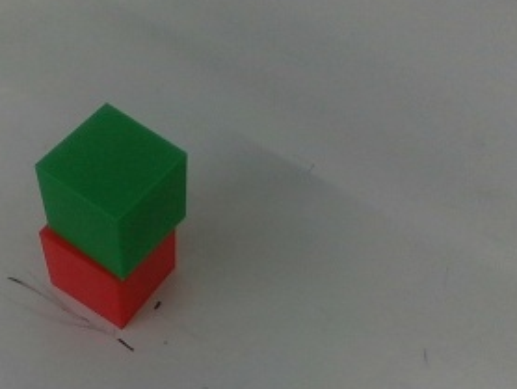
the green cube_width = 3 in
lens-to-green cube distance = 15 in
